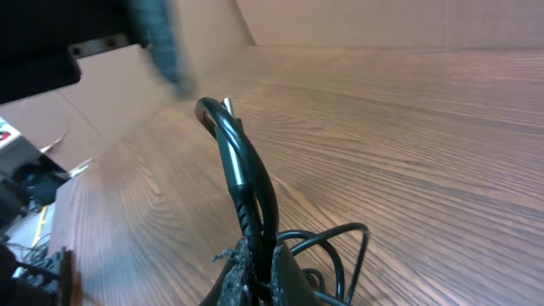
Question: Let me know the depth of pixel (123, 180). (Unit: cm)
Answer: Looks like 67.7 cm.

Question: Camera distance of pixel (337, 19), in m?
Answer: Roughly 0.637 m from the viewpoint.

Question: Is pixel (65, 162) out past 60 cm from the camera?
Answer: Yes

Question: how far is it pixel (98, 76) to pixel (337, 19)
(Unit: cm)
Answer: 70.9 cm or so.

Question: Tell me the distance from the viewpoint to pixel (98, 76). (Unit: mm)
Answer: That's 829 mm.

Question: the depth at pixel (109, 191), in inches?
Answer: It's roughly 26.4 in from the lens.

